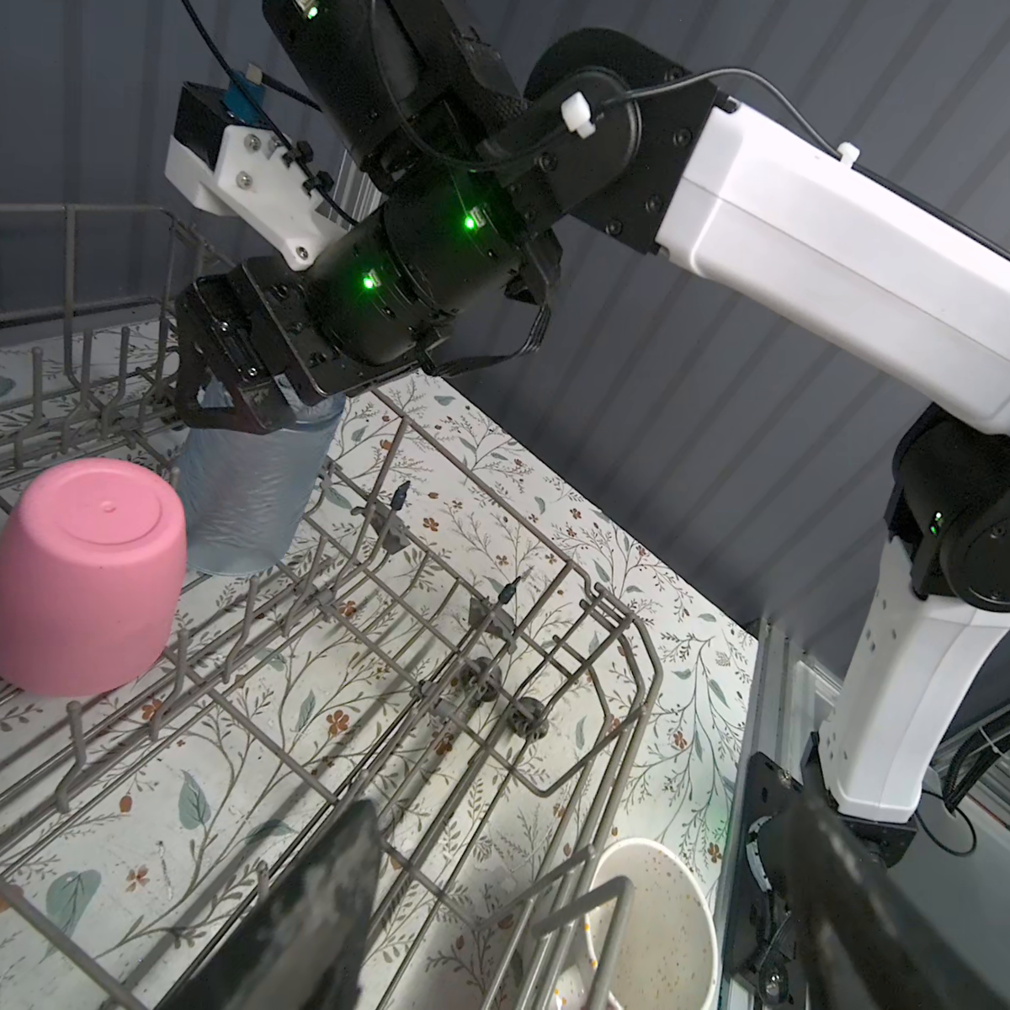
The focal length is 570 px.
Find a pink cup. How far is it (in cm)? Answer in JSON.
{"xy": [85, 583], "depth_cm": 24.8}
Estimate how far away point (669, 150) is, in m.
0.216
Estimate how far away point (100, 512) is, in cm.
25.7
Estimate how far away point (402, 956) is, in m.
0.330
